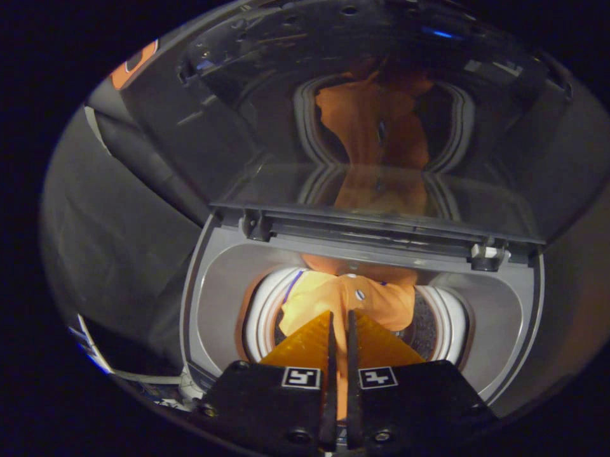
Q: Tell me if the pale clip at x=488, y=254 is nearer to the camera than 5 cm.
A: No
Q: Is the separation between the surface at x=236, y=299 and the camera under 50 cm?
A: Yes
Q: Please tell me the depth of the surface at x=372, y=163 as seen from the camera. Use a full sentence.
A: The estimated depth of the surface at x=372, y=163 from the camera is 10.3 cm.
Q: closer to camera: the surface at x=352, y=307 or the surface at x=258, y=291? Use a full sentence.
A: Looking at the surface at x=352, y=307 and the surface at x=258, y=291, what sits nearer the lens is the surface at x=352, y=307.
